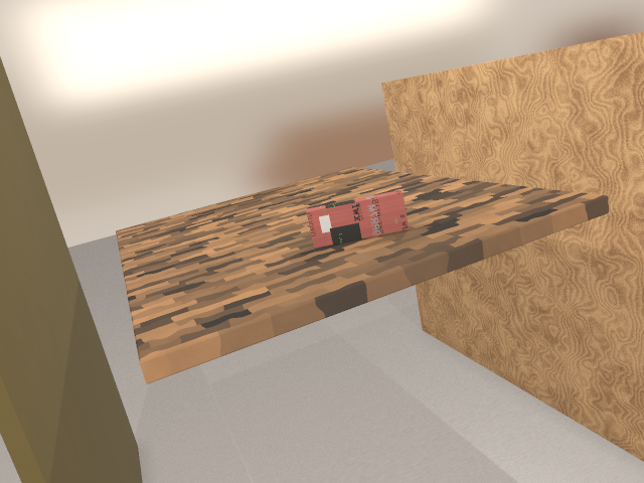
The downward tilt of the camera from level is 16 degrees.
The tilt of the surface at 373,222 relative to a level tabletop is 90 degrees.
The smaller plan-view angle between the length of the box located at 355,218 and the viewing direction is 87 degrees.
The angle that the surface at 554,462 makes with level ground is 0 degrees.
